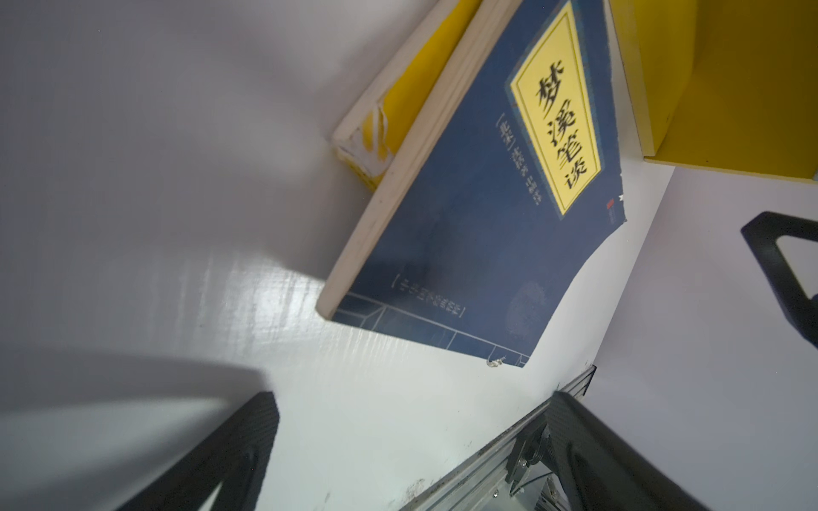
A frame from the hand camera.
My hand camera: how far up or down to the navy book at x=509, y=208 from my aim? In millimetres, please. A rough figure will do. Don't use digits.
Answer:
up: forty-eight millimetres
On which side, left or right, of the fingers is the yellow book at x=370, y=133?
Answer:
left
How far should the end effector advance along its axis to be level with the navy book at x=509, y=208? In millimetres, please. A rough figure will do. Don't use digits.
Answer:
fifty millimetres
